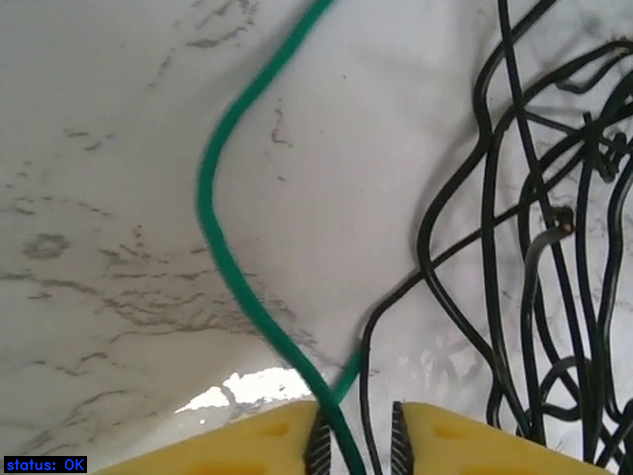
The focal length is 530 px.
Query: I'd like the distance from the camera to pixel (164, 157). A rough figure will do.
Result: About 9 centimeters
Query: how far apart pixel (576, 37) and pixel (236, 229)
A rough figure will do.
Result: About 10 centimeters
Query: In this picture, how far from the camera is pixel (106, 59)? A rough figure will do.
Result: About 8 centimeters
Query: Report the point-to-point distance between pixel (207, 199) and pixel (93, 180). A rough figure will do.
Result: About 2 centimeters
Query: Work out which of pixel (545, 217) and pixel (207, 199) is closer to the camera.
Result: Pixel (207, 199)
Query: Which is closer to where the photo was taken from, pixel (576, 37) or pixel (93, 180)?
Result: Pixel (93, 180)
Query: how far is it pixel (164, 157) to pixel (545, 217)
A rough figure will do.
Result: About 10 centimeters
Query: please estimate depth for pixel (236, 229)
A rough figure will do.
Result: About 10 centimeters
